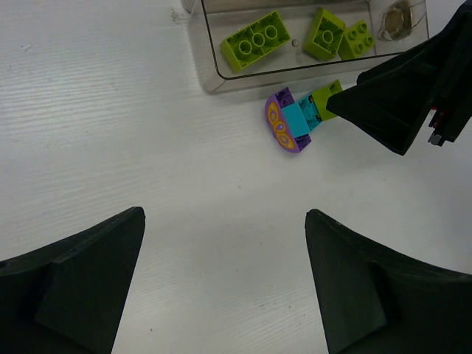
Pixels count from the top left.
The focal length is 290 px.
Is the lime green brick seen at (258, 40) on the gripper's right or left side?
right
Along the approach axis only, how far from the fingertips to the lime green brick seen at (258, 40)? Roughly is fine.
20 centimetres
